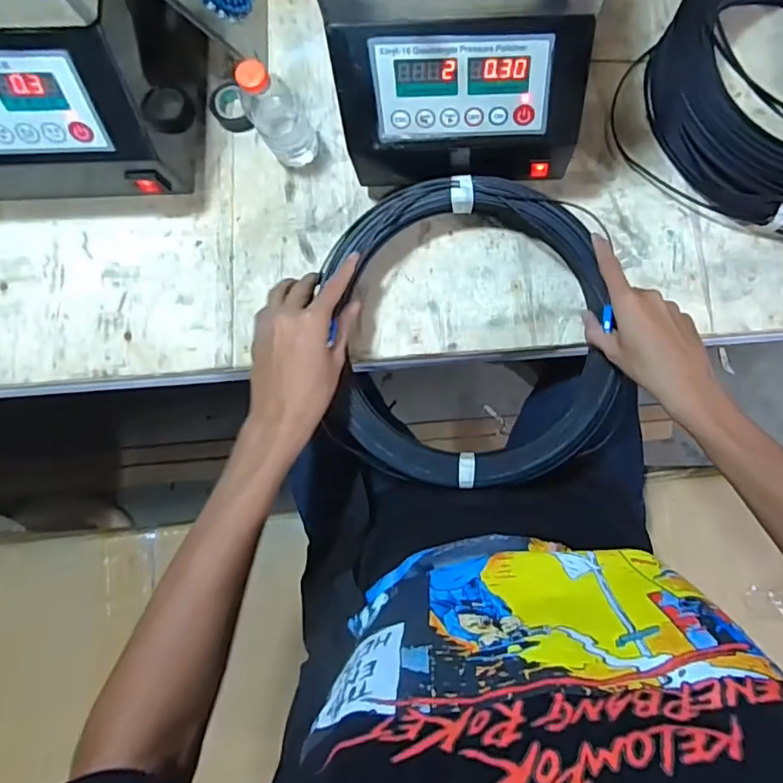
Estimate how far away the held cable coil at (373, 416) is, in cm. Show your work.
Opposite edges: (469, 176), (469, 490)
Actual size ≈ 31.5 cm
Apparent size = 490 - 176 = 314 px
Focal length ≈ 560 px
Depth = focal length * actual size / apparent size = 560 * 31.5 / 314 = 56.2 cm
